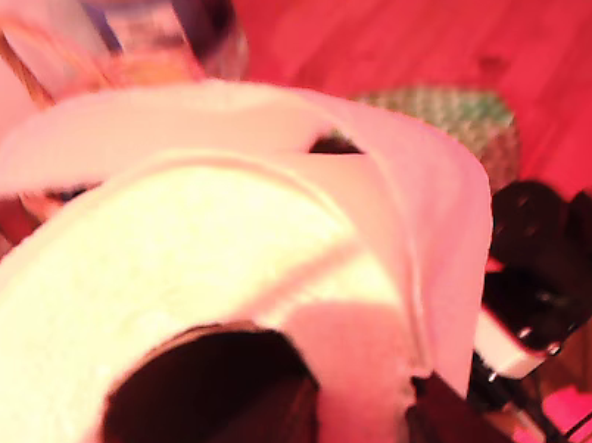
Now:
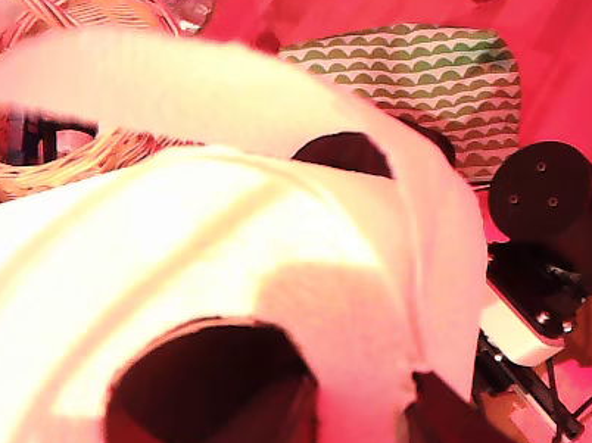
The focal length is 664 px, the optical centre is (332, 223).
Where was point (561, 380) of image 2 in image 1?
[555, 404]
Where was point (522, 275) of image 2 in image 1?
[510, 298]
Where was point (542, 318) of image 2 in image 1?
[526, 331]
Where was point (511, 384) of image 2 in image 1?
[505, 404]
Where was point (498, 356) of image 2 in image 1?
[492, 376]
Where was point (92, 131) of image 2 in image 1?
hidden
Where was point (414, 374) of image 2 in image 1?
moved
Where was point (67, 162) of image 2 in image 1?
hidden
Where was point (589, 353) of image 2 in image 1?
[583, 383]
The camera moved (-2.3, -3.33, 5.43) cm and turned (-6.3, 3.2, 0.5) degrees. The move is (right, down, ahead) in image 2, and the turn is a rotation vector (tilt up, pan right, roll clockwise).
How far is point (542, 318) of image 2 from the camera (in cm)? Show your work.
Same point in image 1: (526, 331)
Lens distortion: small
Corrected for the turn = (526, 331) rotated by (6.3, -3.2, -0.5) degrees = (485, 255)
Disparity in y = 255 − 318 = -63 px
Pixels from centre = 255 − 223 = 32 px
Depth = (focal length × move down − pixels from centre × move ahead) ÷ disparity = (664 × (-3.33) − 32 × 5.43) ÷ (-63) = (-2211.12 − 173.76) ÷ (-63) = -2384.88 ÷ (-63) = 37.9 cm
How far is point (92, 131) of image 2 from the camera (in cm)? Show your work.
Same point in image 1: hidden, so can't triangulate
Depth by eye ≈ 61.4 cm
